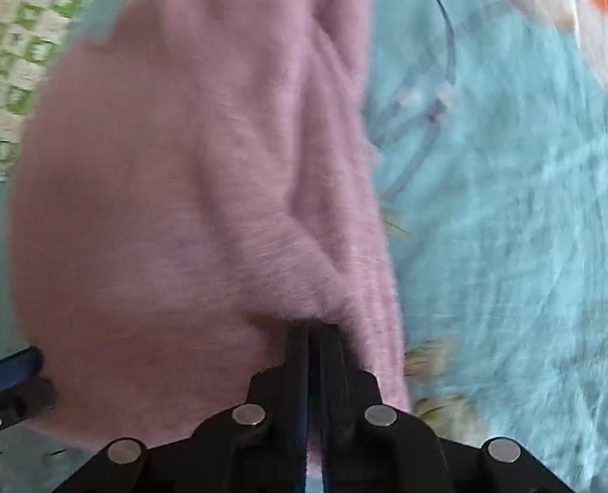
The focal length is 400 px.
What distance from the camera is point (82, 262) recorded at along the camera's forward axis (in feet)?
0.513

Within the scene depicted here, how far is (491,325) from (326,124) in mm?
92

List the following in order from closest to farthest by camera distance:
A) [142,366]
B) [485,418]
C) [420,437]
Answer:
[420,437] < [485,418] < [142,366]

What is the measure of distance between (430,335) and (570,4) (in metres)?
0.166

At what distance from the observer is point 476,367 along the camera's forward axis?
0.122 meters

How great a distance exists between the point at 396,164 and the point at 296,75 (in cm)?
5.3

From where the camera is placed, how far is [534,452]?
4.16 inches

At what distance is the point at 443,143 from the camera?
15.0cm

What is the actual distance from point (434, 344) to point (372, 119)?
0.097 metres

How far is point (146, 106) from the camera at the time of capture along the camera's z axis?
0.531 feet

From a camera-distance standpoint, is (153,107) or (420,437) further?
(153,107)

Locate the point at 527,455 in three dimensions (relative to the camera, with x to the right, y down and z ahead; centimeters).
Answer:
(4.4, 4.2, 6.2)

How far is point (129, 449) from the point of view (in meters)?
0.067

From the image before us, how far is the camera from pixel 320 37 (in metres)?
0.157

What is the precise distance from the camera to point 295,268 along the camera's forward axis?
123 mm

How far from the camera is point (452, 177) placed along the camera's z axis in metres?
0.146

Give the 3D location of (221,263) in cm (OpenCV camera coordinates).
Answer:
(-2.8, 0.6, 13.2)

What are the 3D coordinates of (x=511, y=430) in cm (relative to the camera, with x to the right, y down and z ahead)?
(6.9, 6.2, 11.1)

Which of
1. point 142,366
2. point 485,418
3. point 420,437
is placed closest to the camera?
point 420,437

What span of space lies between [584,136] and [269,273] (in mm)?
133
